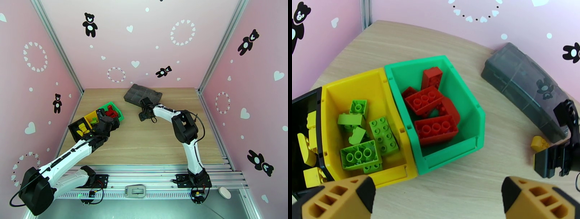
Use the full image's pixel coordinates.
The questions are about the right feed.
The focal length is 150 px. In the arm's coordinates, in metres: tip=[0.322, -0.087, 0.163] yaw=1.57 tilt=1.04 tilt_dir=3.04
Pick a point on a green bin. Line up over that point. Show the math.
Green bin: at (472, 108)
Where the gripper would land: (420, 191)
Error right in the picture ≈ 0.072 m
Error up in the picture ≈ 0.124 m
Picture right, in the arm's axes = (cos(yaw), sin(yaw)) = (cos(1.57), sin(1.57)) = (0.001, 1.000)
Picture up, in the arm's axes = (-sin(yaw), cos(yaw)) = (-1.000, 0.001)
Move = error right × picture right + error up × picture up = 0.072 × (0.001, 1.000) + 0.124 × (-1.000, 0.001) = (-0.124, 0.072) m
Target = tip + move = (0.322, -0.087) + (-0.124, 0.072) = (0.198, -0.015) m
Distance to move = √((-0.124)² + 0.072²) = 0.143 m
Lined up before the move (within 0.02 m)? 0.143 ≥ 0.02, so no
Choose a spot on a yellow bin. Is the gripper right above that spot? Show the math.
Yellow bin: at (363, 83)
Where the gripper would land: (420, 191)
Error right in the picture ≈ -0.113 m
Error up in the picture ≈ 0.160 m
Picture right, in the arm's axes = (cos(yaw), sin(yaw)) = (cos(1.57), sin(1.57)) = (0.001, 1.000)
Picture up, in the arm's axes = (-sin(yaw), cos(yaw)) = (-1.000, 0.001)
Move = error right × picture right + error up × picture up = -0.113 × (0.001, 1.000) + 0.160 × (-1.000, 0.001) = (-0.160, -0.113) m
Target = tip + move = (0.322, -0.087) + (-0.160, -0.113) = (0.162, -0.200) m
Distance to move = √((-0.160)² + (-0.113)²) = 0.196 m
Lined up (within 0.02 m)? 0.196 ≥ 0.02, so no
